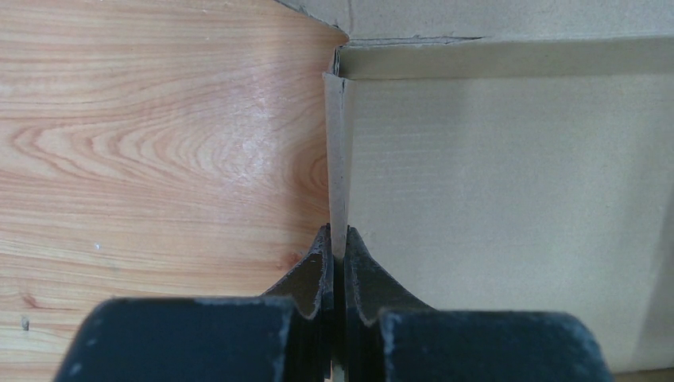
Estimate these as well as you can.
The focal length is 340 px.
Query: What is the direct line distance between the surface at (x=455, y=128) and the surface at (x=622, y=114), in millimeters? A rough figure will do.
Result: Approximately 83 millimetres.
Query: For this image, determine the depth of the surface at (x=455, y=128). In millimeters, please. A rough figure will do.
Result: Approximately 160 millimetres.
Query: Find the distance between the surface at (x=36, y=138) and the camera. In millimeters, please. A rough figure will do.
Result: Approximately 147 millimetres.
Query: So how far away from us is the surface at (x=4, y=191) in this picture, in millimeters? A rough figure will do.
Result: Approximately 152 millimetres.
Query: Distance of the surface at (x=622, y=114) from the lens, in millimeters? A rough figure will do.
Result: Approximately 164 millimetres.
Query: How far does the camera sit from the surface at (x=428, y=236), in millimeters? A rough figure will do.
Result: Approximately 175 millimetres.
